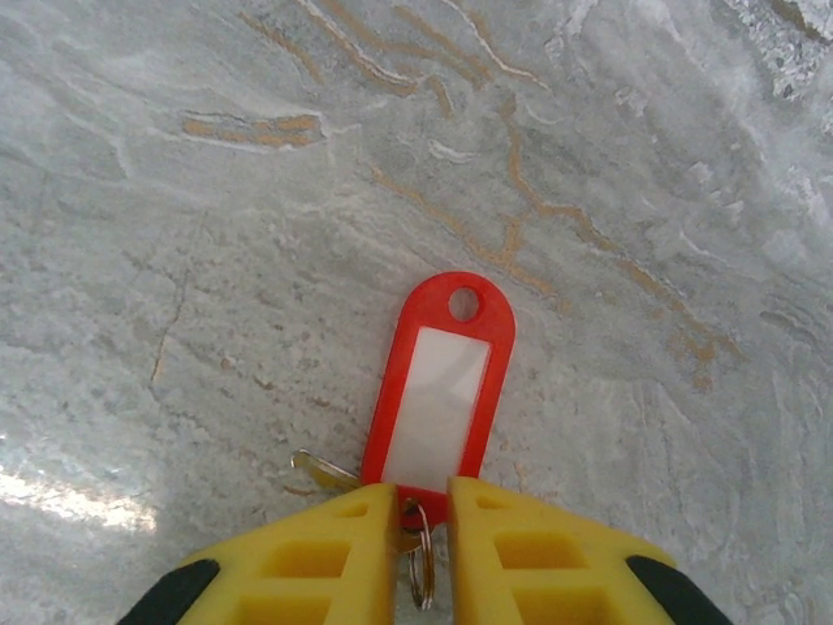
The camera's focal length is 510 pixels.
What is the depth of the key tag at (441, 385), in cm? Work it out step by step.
True span ~ 4.9 cm
Edges: (405, 527), (470, 274)
Span in pixels = sqrt((470 - 405)**2 + (527 - 274)**2) = 261 px
Depth = focal length * true span / span in pixels = 510 * 4.9 / 261 = 9.6 cm
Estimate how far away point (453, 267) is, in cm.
9.9
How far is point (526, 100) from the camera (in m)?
0.102
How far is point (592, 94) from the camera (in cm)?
10.5
